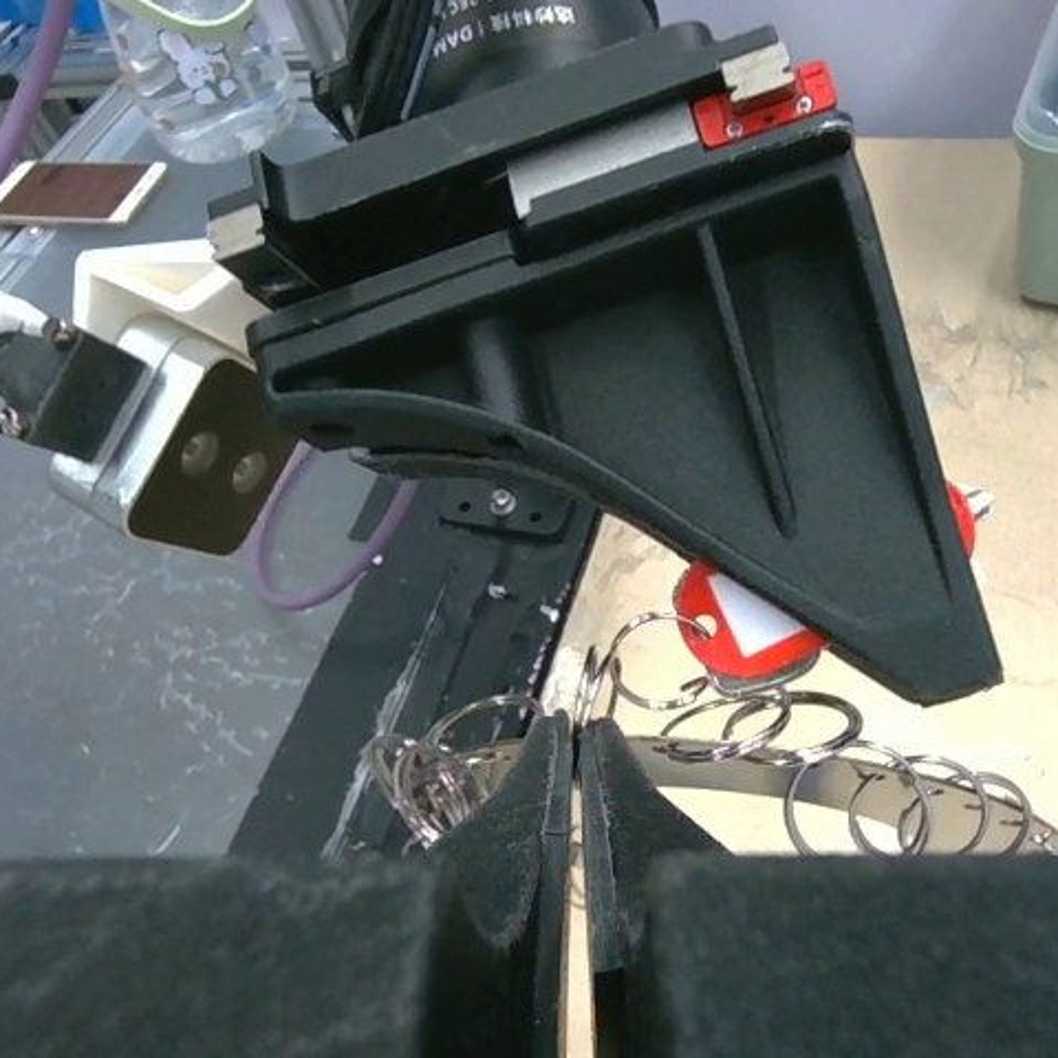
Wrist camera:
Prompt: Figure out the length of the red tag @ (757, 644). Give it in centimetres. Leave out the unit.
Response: 2.1

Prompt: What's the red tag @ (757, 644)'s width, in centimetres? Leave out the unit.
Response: 1.4

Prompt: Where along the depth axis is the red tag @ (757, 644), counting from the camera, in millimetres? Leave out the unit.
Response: 152

